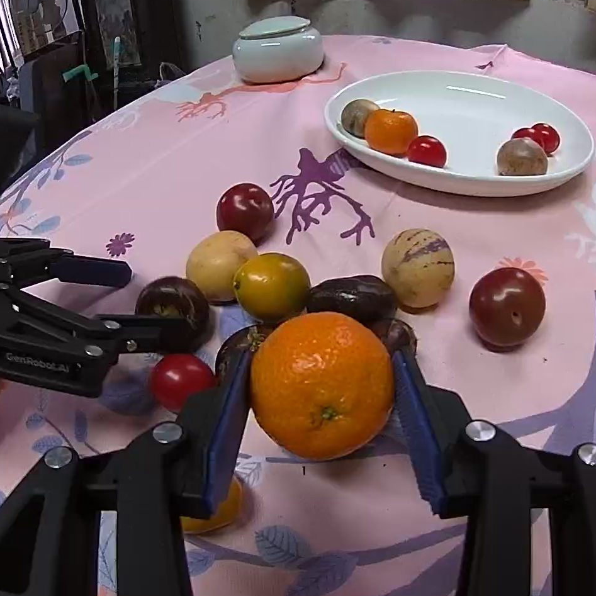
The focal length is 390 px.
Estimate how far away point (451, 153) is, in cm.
31.8
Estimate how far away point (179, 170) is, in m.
0.349
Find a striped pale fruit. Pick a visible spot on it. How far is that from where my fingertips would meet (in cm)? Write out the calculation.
Where the fingertips would meet: at (328, 367), depth: about 12.9 cm
Striped pale fruit: at (419, 269), depth: about 18.8 cm
Forward = object depth - fingertip depth = 18.8 - 12.9 = 5.9 cm
Right of the fingertips: about 4.5 cm
Down from the fingertips: about -3.3 cm
Distance = sqrt(forward^2 + right^2 + down^2) = sqrt(5.9^2 + 4.5^2 + (-3.3)^2) = 8.1 cm
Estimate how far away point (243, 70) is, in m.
0.514
